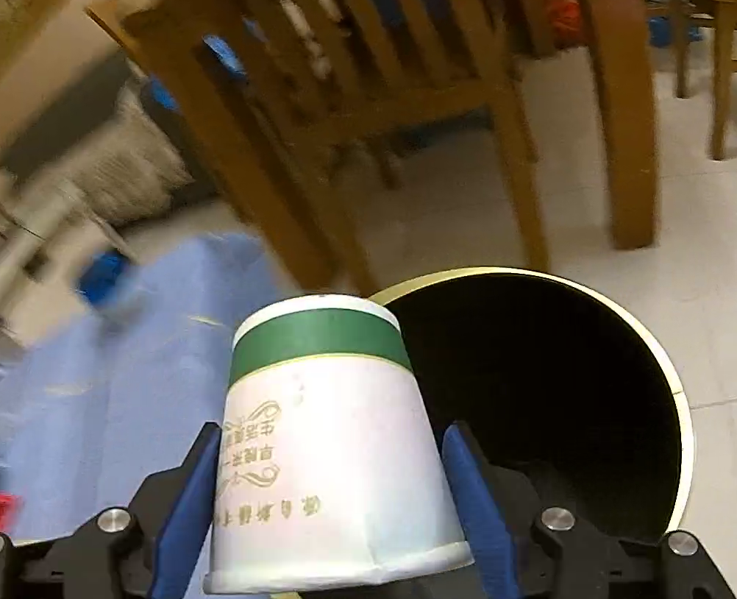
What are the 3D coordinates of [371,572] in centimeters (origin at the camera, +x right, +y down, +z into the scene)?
(0.1, 5.0, 7.2)

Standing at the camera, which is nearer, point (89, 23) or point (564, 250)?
point (564, 250)

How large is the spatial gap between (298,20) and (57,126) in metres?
2.60

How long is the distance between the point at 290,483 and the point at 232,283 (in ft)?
1.14

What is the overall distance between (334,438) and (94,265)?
376mm

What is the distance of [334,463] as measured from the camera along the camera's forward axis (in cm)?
8.6

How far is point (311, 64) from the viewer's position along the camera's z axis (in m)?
0.64

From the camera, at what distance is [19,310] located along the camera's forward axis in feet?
3.89

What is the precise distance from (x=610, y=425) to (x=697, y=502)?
0.42 m

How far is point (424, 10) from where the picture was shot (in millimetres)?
534

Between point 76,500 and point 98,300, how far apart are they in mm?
186

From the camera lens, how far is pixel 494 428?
1.116 feet

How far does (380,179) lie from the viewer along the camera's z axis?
4.367ft

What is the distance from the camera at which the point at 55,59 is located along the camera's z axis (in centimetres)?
211.3

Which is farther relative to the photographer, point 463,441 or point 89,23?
point 89,23

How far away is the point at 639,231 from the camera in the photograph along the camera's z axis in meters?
0.77

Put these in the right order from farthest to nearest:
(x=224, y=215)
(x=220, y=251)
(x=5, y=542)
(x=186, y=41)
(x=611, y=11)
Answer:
(x=224, y=215), (x=186, y=41), (x=611, y=11), (x=220, y=251), (x=5, y=542)

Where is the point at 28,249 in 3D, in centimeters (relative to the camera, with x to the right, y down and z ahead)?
(-113.3, -18.0, 120.0)

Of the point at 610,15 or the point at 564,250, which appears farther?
the point at 564,250

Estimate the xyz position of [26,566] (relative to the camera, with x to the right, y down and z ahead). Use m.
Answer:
(-0.062, 0.049, 0.054)

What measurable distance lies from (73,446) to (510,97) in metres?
0.70

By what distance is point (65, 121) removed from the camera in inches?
86.69

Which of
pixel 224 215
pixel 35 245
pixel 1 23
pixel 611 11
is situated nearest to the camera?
pixel 611 11
